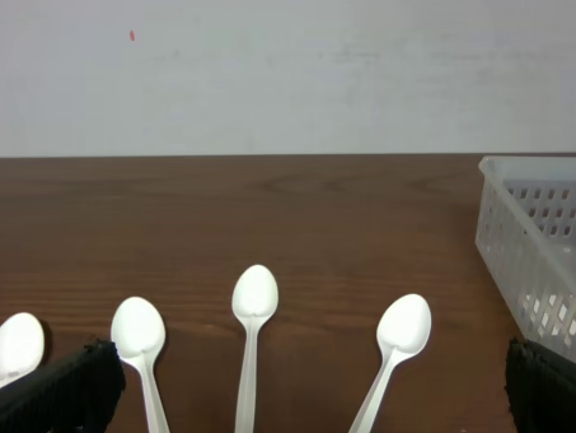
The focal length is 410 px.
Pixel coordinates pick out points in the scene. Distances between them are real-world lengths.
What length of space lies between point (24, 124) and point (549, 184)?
67.4 centimetres

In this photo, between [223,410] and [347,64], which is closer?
[223,410]

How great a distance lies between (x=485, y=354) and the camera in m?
0.298

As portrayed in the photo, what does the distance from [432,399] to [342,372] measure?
62mm

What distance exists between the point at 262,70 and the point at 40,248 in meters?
0.337

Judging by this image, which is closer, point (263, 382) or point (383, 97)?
point (263, 382)

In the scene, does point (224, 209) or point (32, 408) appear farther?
point (224, 209)

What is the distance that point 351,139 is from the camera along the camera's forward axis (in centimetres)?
59.9

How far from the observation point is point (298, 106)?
575 millimetres

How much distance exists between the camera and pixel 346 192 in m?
0.512

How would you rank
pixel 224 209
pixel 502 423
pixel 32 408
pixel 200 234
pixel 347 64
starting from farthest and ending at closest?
pixel 347 64 > pixel 224 209 > pixel 200 234 > pixel 502 423 > pixel 32 408

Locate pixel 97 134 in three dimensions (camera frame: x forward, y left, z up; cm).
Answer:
(61.3, 27.7, 11.9)

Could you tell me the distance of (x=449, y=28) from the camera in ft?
1.686

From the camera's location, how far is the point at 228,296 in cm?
36.0

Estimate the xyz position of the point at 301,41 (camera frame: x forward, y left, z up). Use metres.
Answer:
(0.528, -0.018, 0.224)

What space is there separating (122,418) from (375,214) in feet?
1.041

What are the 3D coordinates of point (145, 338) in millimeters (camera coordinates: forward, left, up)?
(311, 105, -90)

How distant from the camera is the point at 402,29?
51.7 cm

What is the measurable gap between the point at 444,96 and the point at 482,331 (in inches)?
14.27

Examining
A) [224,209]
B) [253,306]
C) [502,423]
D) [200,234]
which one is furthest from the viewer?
[224,209]

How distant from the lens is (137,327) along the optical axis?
0.318 metres

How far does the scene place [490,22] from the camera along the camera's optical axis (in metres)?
0.509

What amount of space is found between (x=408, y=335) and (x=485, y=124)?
16.07 inches
